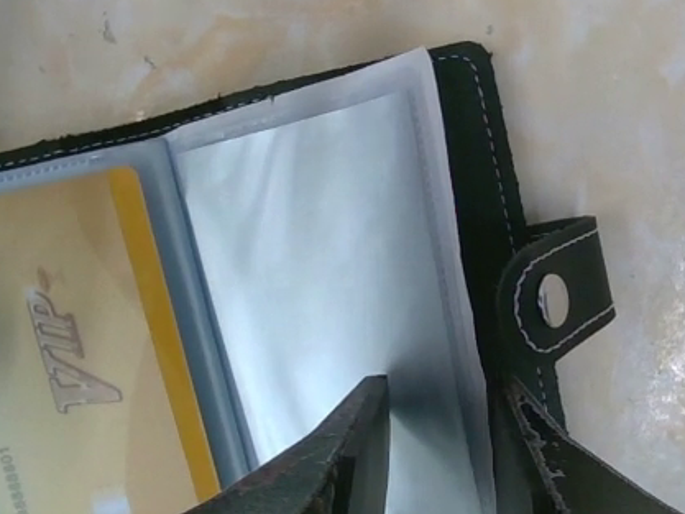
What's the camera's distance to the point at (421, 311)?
5.8 inches
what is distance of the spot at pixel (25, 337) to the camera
6.8 inches
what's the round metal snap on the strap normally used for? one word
Fastening
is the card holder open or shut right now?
It's open, with the clear sleeves showing.
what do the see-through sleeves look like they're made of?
Clear, flexible plastic
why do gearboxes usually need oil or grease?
It cuts friction and wear between the gear teeth and helps carry away heat.
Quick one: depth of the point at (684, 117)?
5.8 inches
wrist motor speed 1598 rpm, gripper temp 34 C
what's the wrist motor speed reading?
1598 rpm
